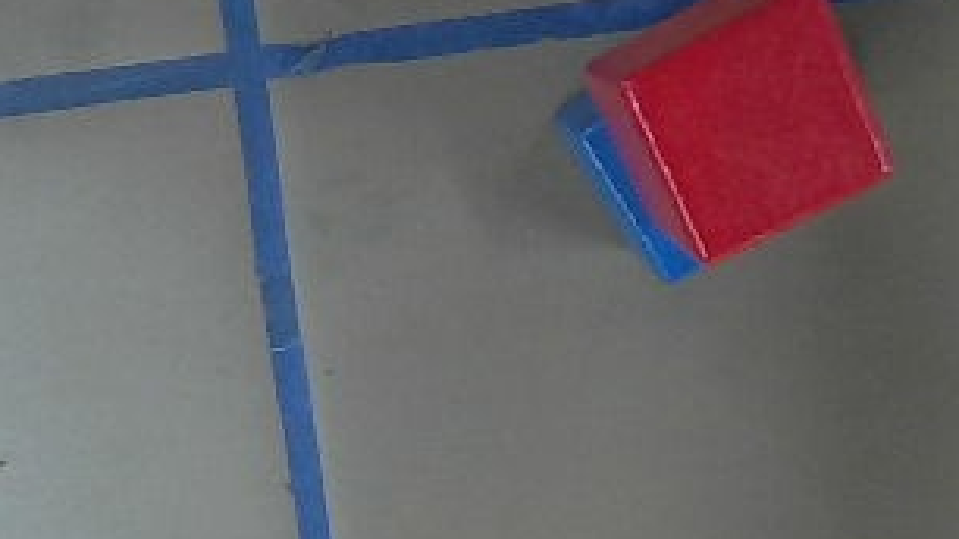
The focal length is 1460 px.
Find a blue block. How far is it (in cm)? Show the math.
Pixel: (581, 126)
Edges: (567, 105), (681, 277)
Size in pixels = √((681 - 567)² + (277 - 105)²) = 206 px
Actual size ≈ 5.7 cm
Depth = focal length × actual size / size in pixels = 1460 × 5.7 / 206 = 40.4 cm
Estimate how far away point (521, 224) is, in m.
0.434
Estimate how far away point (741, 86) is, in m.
0.329
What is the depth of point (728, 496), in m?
0.459
